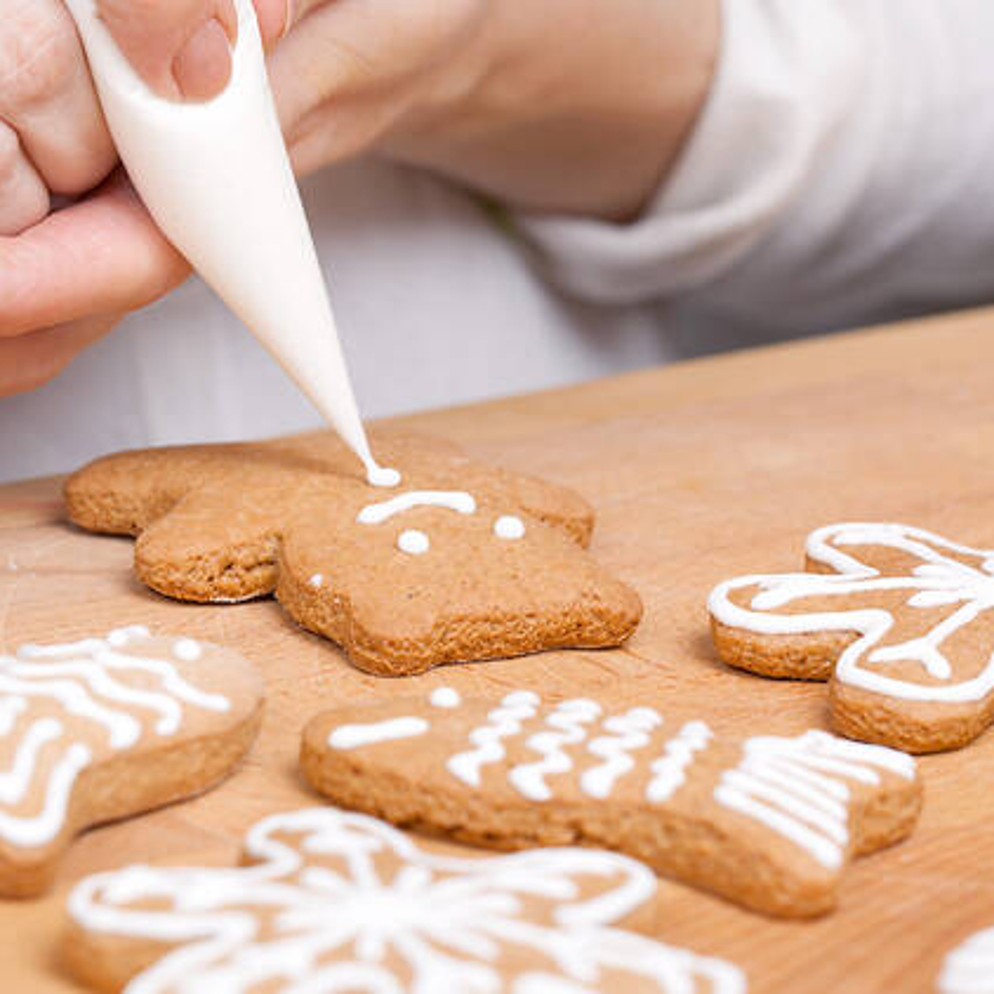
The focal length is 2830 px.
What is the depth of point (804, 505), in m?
0.495
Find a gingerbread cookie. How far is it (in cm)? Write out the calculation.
Pixel: (623, 787)
Edges: (302, 745), (910, 830)
Size in the image = sqrt((910 - 302)**2 + (830 - 745)**2) = 614 px
True size ~ 8.0 cm
Distance = focal length * true size / size in the image = 2830 * 8.0 / 614 = 36.9 cm
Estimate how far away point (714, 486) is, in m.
0.504
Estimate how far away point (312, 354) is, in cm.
44.9
